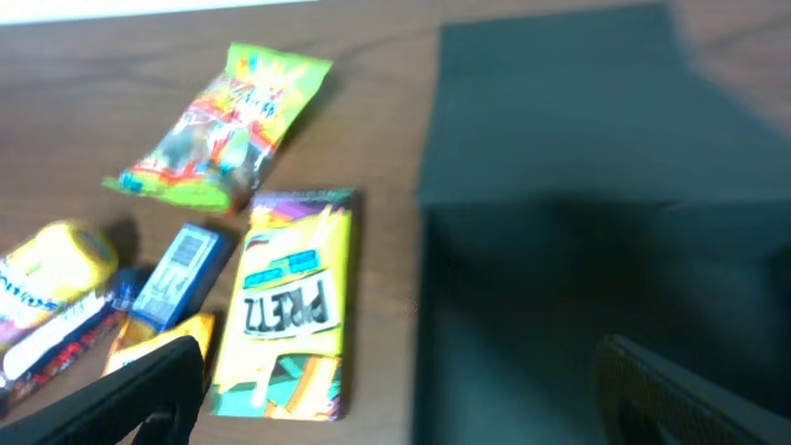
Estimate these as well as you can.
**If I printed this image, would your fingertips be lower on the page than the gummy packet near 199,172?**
Yes.

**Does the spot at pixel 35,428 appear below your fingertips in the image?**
Yes.

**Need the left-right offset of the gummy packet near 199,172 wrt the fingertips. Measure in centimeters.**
Approximately 15.7 centimeters to the left.

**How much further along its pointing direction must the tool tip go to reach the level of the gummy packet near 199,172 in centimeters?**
23.8 centimeters or so.

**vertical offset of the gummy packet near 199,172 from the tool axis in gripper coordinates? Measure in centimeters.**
Move 2.8 centimeters down.

